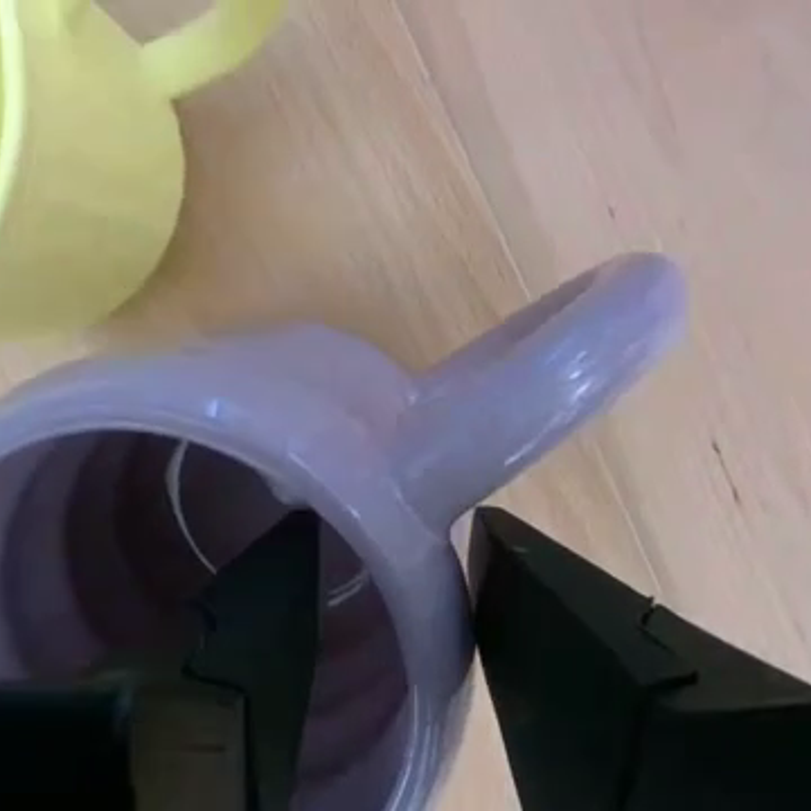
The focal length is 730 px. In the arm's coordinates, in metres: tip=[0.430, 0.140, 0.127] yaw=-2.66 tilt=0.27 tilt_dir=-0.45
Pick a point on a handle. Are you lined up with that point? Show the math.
Handle: at (553, 363)
Spot straight below the gripper: (398, 540)
Offset right in the image ~ 0.021 m
Offset up in the image ~ 0.026 m
Image right, in the arm's axes = (cos(yaw), sin(yaw)) = (cos(-2.66), sin(-2.66)) = (-0.886, -0.463)
Image up, in the arm's axes = (-sin(yaw), cos(yaw)) = (0.463, -0.886)
Move = offset right * image right + offset up * image up = 0.021 * (-0.886, -0.463) + 0.026 * (0.463, -0.886) = (-0.007, -0.033) m
Target = tip + move = (0.430, 0.140) + (-0.007, -0.033) = (0.423, 0.107) m
Distance to move = sqrt((-0.007)**2 + (-0.033)**2) = 0.034 m
Lined up (within 0.02 m)? 0.034 >= 0.02, so no
